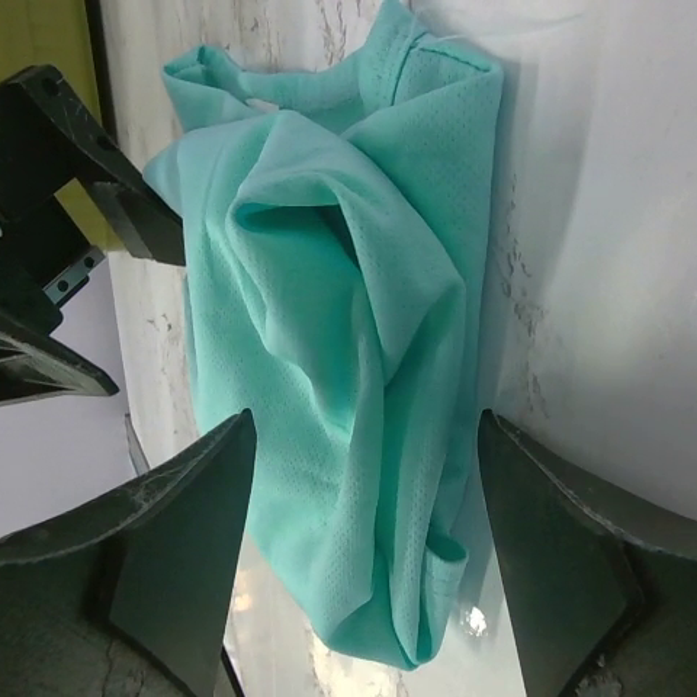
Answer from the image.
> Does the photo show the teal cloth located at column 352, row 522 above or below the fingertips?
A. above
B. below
B. below
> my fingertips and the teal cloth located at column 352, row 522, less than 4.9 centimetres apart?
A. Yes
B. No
A. Yes
